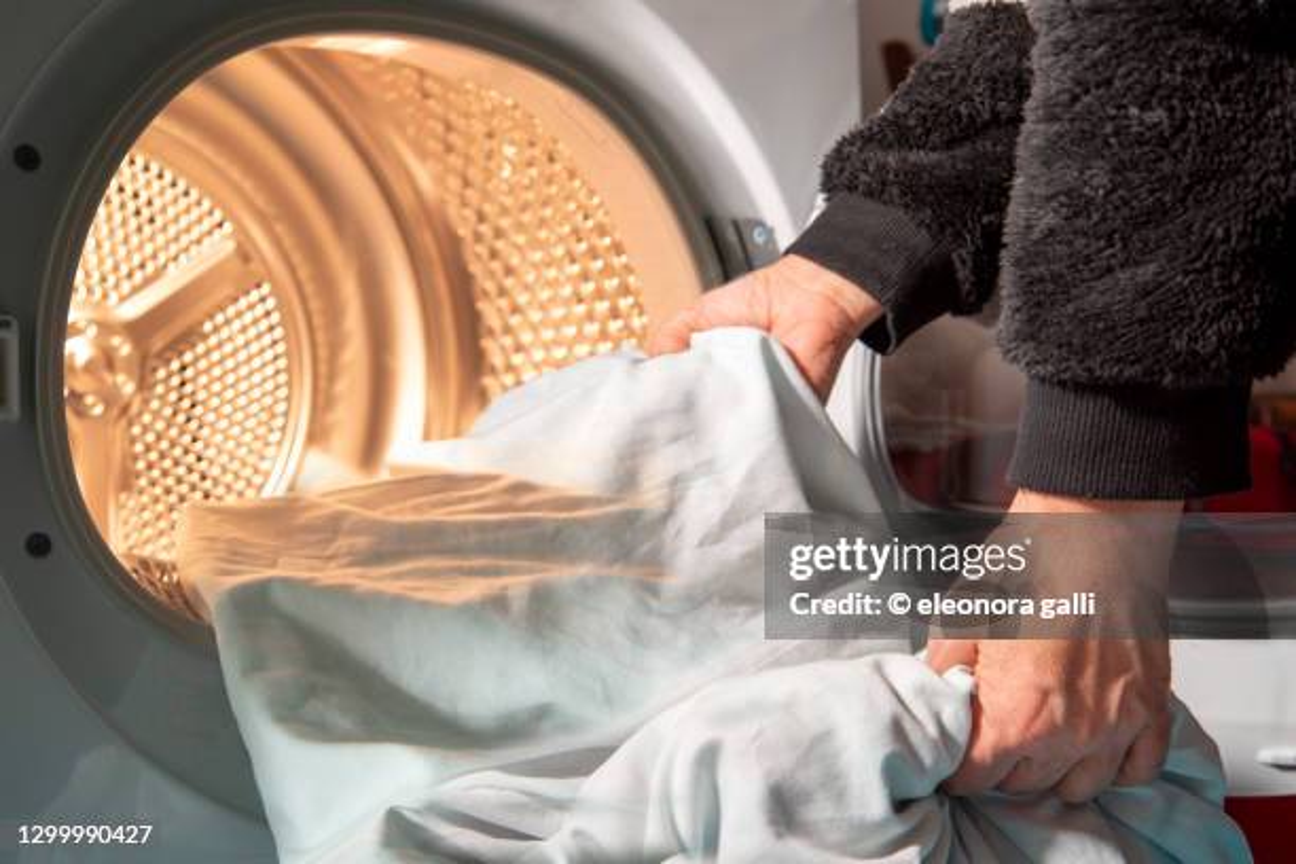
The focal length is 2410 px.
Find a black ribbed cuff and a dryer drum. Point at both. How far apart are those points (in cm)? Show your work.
Black ribbed cuff: pixel (1134, 441), depth ≈ 89.2 cm
Dryer drum: pixel (344, 272), depth ≈ 145.5 cm
Gap across the image ≈ 37.7 cm
Depth gap = 145.5 − 89.2 = 56.3 cm
Straight-line distance = √(gap across the image² + depth gap²) = √(37.7² + 56.3²) = 67.8 cm
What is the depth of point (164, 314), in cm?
134.1
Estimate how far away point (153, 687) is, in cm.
99.6
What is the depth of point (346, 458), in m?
1.436
